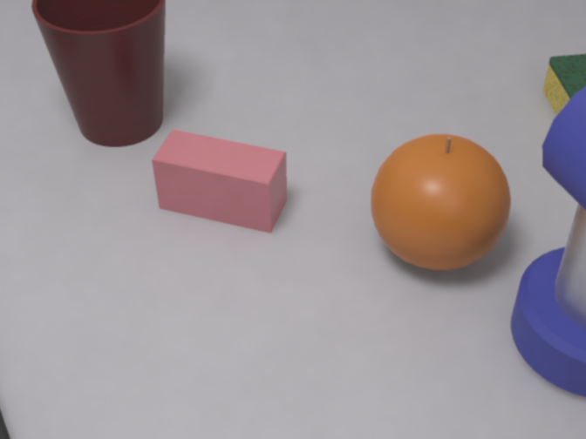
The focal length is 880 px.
Measured from the camera, the cup near x=108, y=64 is 56.6 centimeters away.
The straight-line distance between the cup near x=108, y=64 and the box near x=221, y=180 is 10.9 centimeters.
From where the picture was taken, the box near x=221, y=180 is about 54.1 centimeters away.
Relative to point x=313, y=431, point x=105, y=26 is further back by 17.7 centimeters.
Point x=100, y=379 has a depth from the camera of 47.9 centimeters.
Point x=305, y=266 has a depth from the camera of 53.8 centimeters.
From where the picture was taken, point x=276, y=239 is about 55.6 centimeters away.
The image puts point x=6, y=202 at a depth of 58.3 centimeters.
